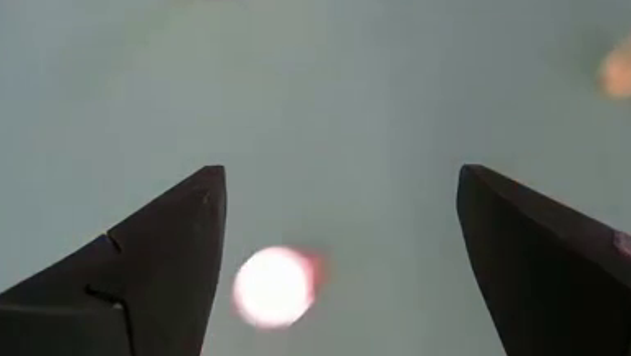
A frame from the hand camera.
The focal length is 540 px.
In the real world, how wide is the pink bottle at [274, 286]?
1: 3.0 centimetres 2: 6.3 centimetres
1
